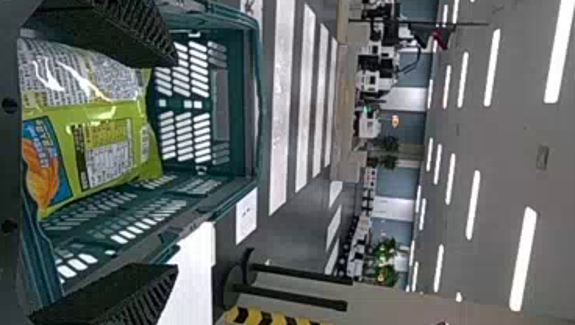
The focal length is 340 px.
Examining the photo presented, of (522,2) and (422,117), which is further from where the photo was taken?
(422,117)

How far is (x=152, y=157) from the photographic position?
402 millimetres

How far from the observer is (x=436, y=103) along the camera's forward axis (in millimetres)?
11460

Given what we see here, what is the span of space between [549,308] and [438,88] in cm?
974.7

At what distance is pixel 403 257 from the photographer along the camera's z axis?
13543 millimetres

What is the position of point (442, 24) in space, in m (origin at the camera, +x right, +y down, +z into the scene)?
(2.634, -2.345, 5.591)

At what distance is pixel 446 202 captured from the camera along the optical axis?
824.4 centimetres

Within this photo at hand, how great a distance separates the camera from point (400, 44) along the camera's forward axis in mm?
10140

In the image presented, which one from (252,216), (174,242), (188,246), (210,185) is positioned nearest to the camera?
(174,242)

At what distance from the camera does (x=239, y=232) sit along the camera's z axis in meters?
2.694

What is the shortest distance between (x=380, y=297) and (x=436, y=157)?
340.90 inches

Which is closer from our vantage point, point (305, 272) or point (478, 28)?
point (305, 272)

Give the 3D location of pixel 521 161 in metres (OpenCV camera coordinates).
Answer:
(2.883, -0.010, 4.006)

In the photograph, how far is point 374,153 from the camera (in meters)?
14.335

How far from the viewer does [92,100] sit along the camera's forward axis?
30.7 centimetres

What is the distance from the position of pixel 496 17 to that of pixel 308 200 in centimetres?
450.6

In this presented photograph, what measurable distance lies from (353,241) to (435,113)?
215.97 inches
